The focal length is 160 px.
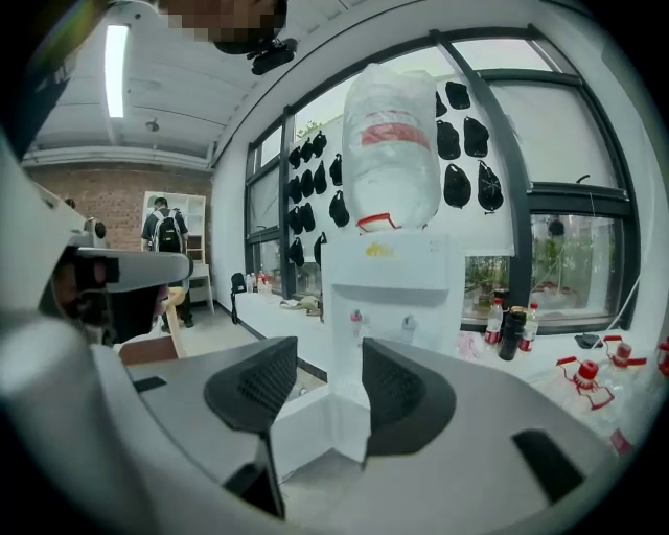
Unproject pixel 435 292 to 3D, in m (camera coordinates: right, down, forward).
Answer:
(0.191, 0.056, 0.269)

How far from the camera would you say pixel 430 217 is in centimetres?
35.1

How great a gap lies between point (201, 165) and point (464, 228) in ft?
11.784

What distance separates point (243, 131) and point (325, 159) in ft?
5.476

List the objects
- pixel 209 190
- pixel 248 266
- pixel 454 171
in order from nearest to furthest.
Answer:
1. pixel 454 171
2. pixel 248 266
3. pixel 209 190

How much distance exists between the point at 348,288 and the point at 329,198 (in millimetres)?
997

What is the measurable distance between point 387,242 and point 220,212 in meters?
2.595

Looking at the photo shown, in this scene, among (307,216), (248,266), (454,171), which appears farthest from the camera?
(248,266)

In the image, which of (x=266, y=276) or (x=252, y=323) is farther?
(x=266, y=276)

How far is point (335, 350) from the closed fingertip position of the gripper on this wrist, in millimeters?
324

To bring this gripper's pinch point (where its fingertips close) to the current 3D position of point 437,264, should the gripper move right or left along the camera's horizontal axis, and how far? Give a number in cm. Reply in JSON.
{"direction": "right", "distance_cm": 18.3}

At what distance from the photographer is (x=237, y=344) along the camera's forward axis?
4.166 feet

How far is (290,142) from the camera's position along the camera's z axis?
4.628ft

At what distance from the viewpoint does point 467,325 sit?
654 mm

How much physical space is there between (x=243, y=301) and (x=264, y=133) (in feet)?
7.359

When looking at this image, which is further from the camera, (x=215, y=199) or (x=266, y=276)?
(x=215, y=199)

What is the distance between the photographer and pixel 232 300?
66.77 inches

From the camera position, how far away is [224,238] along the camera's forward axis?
6.127ft

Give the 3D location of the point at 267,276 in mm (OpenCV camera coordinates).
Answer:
(-840, 168, 1866)

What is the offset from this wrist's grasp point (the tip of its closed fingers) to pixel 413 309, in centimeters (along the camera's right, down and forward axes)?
(16.8, 4.3, 19.1)

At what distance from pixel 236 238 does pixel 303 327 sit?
5.450ft

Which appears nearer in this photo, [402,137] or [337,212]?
[402,137]

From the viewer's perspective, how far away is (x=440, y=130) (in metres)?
0.644

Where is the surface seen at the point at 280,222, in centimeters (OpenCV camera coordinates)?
(-51.7, -38.9, 143.7)

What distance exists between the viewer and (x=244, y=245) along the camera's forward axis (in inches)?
78.79

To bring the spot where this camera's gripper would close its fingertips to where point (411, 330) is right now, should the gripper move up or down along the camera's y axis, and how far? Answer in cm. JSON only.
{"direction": "down", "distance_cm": 7.1}

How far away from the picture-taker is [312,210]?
4.286 feet
